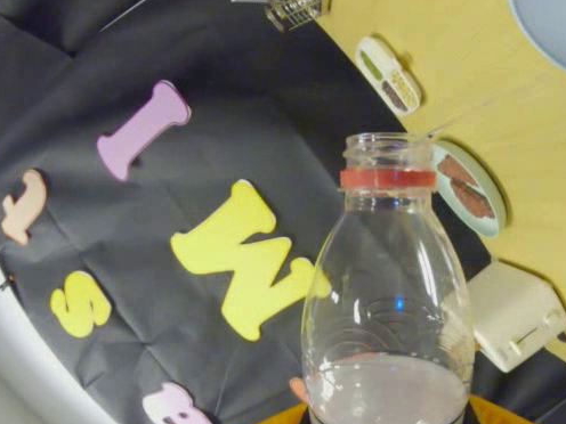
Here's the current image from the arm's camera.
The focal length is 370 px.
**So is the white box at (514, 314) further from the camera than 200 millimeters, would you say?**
yes

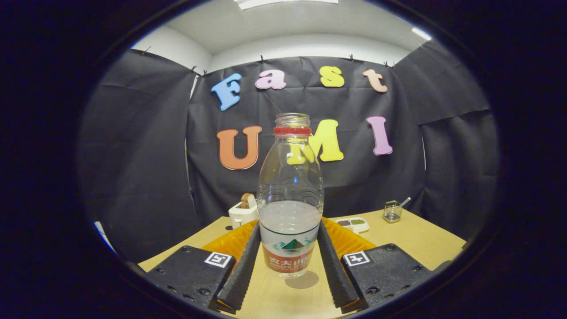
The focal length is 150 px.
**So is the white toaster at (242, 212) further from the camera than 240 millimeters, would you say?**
yes

